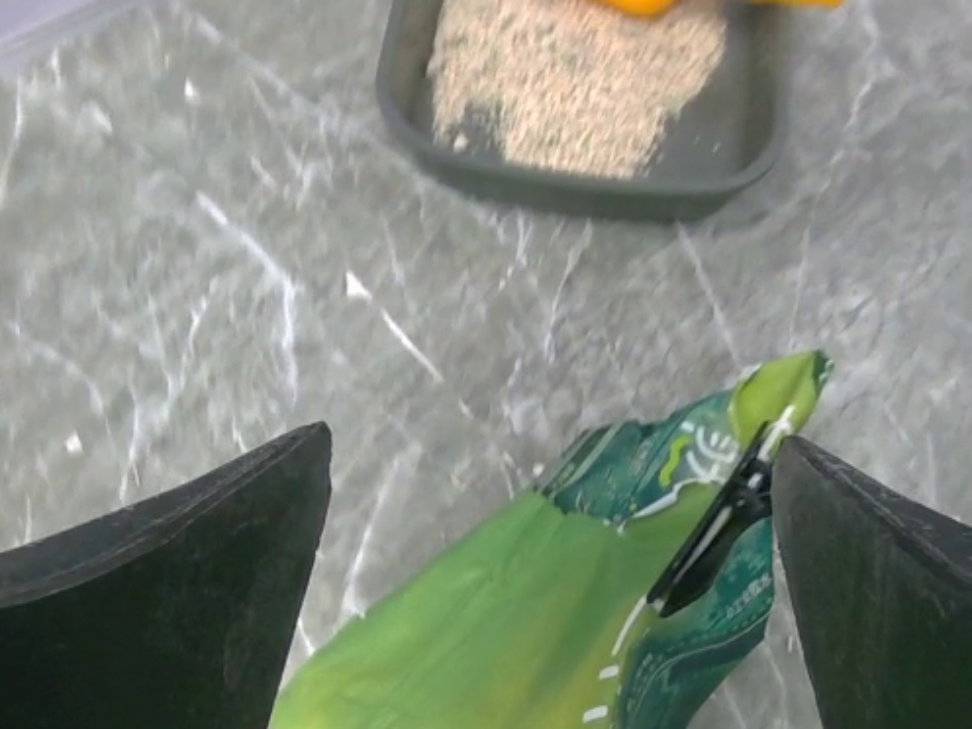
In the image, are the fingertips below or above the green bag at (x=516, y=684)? above
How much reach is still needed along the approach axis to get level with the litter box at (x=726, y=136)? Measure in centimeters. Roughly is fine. 38 centimetres
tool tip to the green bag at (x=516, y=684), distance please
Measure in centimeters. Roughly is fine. 14 centimetres
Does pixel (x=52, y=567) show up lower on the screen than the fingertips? yes
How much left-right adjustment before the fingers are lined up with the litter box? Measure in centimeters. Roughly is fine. 10 centimetres right
